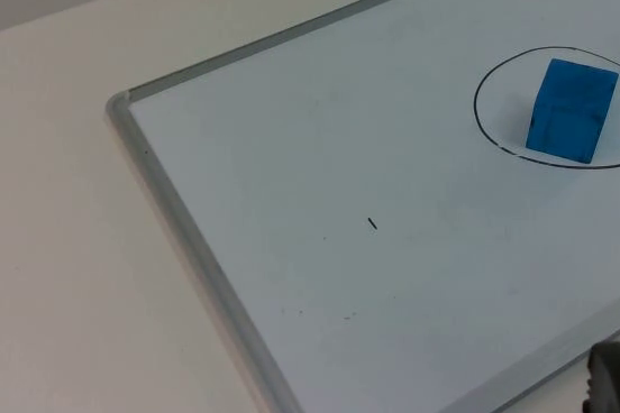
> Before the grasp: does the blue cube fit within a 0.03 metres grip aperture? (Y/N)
N.
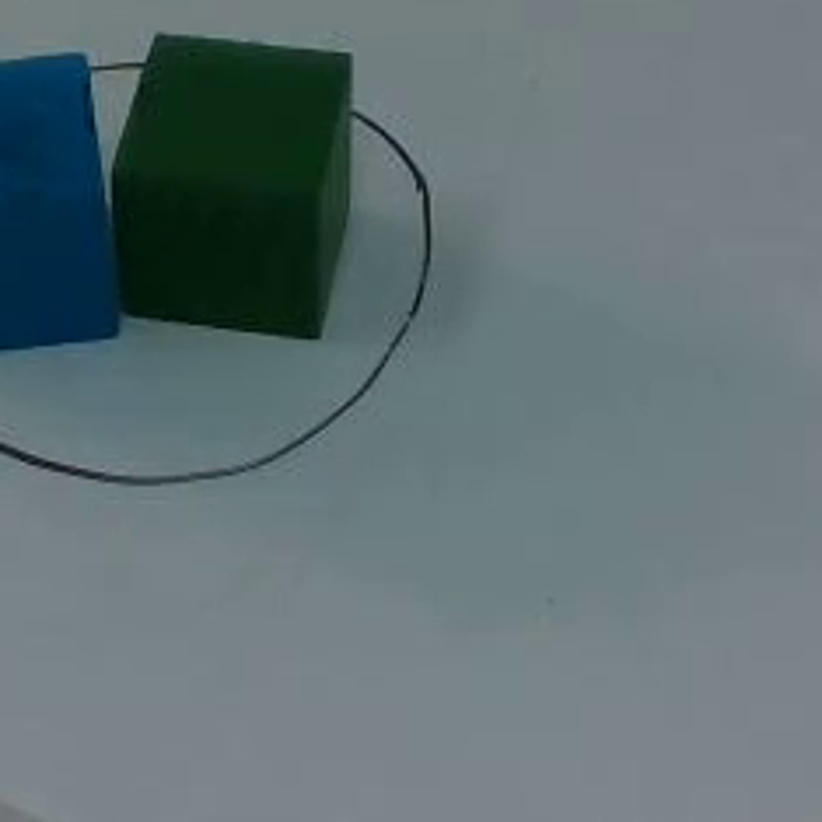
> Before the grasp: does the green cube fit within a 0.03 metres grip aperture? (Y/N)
N.
